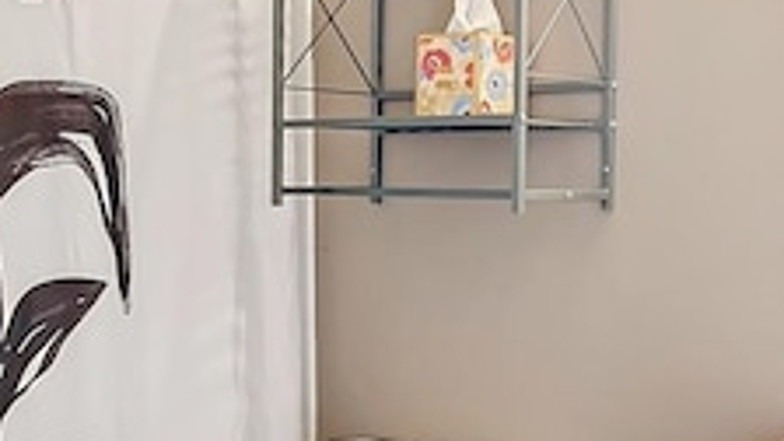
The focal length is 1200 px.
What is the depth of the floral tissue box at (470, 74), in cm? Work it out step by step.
Edges: (415, 74), (515, 74)
Real size: about 15.0 cm
Apparent size = 515 - 415 = 100 px
Depth = focal length * real size / apparent size = 1200 * 15.0 / 100 = 180.0 cm
